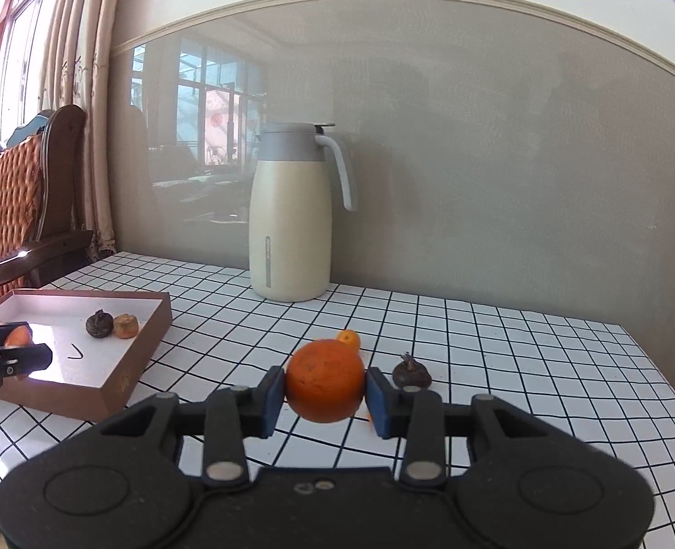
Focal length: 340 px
Using depth, how far is the large orange at column 325, row 379 from the box at column 130, row 359? Answer in inches. Digits only.
=> 11.0
Using depth, how far is the spot at column 242, row 120 from the spot at column 401, row 396? Answer in inches. Digits only.
=> 25.2
Using depth, how far is the spot at column 232, row 214 from the spot at column 66, row 149? Answer in inches. Digits only.
=> 19.9
Using depth, how far is the spot at column 488, row 230 from the spot at column 271, row 180? Answer in inches. Digits only.
=> 14.5
